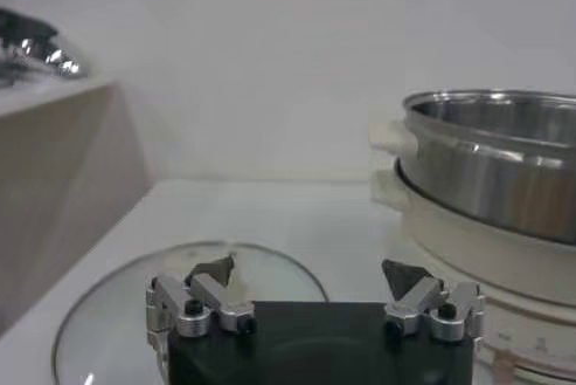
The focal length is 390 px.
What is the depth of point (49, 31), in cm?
65.5
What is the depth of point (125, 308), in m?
0.438
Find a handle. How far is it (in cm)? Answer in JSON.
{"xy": [390, 137], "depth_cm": 37.7}
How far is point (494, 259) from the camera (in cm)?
31.4
